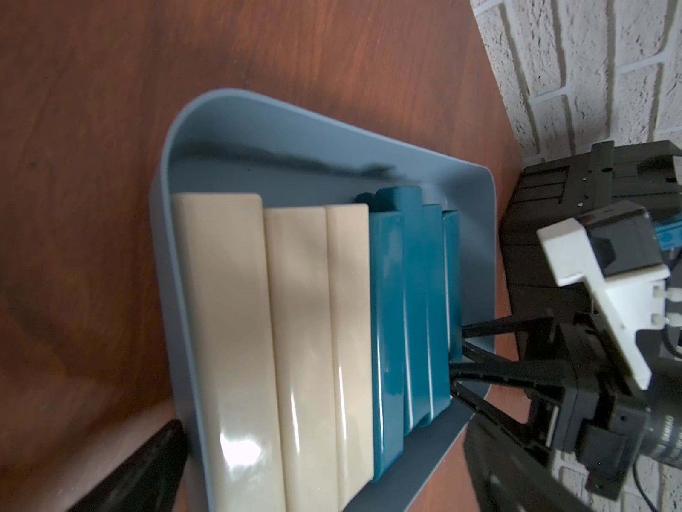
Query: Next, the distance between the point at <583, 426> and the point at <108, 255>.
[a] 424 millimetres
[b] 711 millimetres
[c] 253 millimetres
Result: c
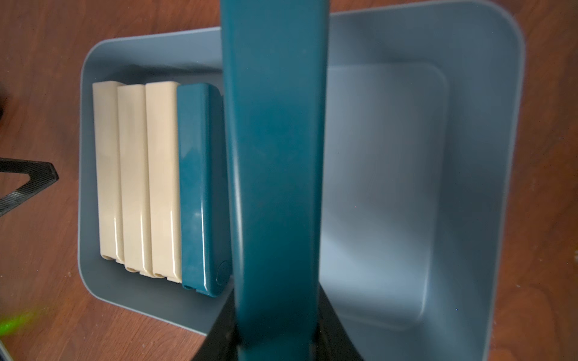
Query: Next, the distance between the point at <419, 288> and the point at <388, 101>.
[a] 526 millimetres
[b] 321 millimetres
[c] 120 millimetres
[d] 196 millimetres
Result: c
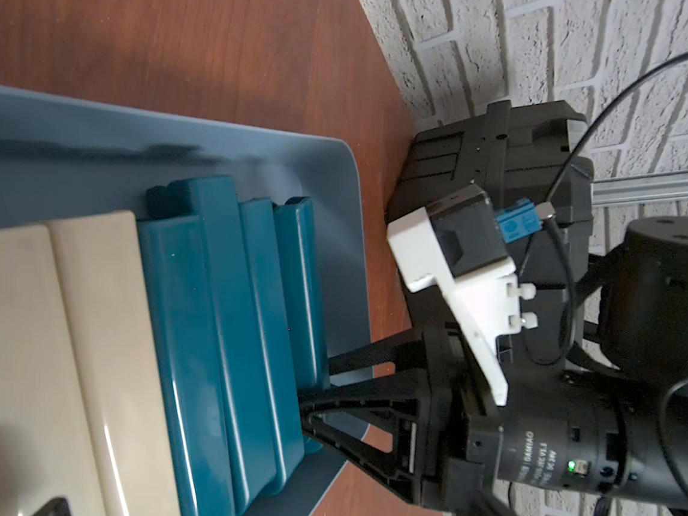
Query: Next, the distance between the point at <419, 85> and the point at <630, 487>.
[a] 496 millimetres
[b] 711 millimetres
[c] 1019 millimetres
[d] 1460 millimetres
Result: a
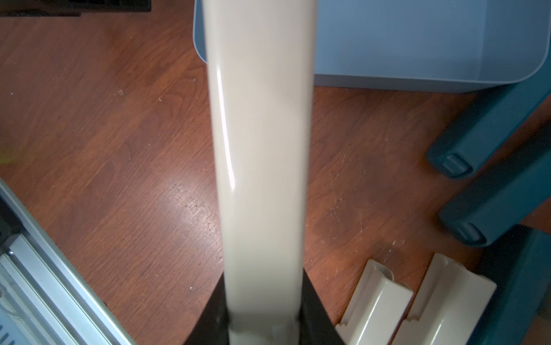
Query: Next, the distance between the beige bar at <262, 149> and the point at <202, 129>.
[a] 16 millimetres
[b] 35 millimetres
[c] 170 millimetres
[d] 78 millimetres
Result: c
